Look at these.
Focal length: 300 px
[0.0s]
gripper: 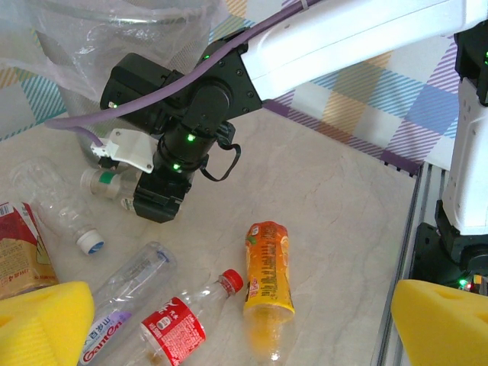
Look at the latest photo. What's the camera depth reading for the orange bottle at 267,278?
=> Its depth is about 37.1 centimeters.
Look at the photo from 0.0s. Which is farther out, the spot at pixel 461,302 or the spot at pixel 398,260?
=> The spot at pixel 398,260 is farther.
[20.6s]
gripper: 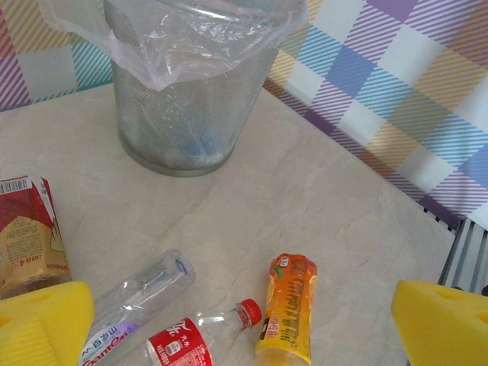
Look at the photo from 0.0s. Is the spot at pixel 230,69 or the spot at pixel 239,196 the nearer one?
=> Going with the spot at pixel 230,69.
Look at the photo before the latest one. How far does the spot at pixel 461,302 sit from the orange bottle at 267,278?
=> Close to 31.2 centimeters.
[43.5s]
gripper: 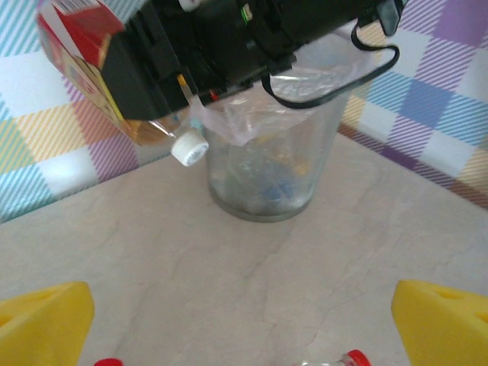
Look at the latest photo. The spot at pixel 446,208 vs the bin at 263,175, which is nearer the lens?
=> It's the bin at 263,175.
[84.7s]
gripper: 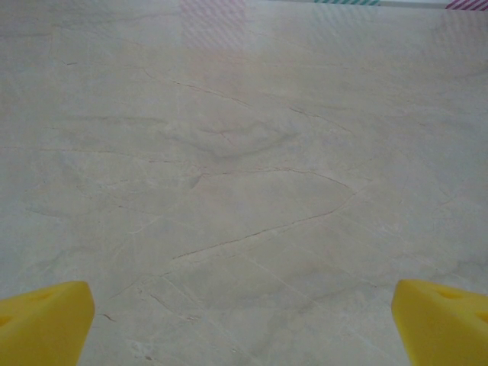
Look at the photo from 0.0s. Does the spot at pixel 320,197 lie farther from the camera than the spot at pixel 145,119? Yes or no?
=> Yes
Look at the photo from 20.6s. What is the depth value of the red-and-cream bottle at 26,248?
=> Approximately 30.8 centimeters.
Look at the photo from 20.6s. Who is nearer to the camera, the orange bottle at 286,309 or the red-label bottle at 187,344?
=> The red-label bottle is nearer.
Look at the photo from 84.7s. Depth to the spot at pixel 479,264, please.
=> About 16.3 centimeters.
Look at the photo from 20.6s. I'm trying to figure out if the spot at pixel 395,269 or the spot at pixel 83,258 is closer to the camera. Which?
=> Pretty sure it's the spot at pixel 83,258.
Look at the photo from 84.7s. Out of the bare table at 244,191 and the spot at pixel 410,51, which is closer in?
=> I'd say the bare table at 244,191.
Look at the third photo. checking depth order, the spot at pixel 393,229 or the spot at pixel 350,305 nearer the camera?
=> The spot at pixel 350,305 is nearer the lens.
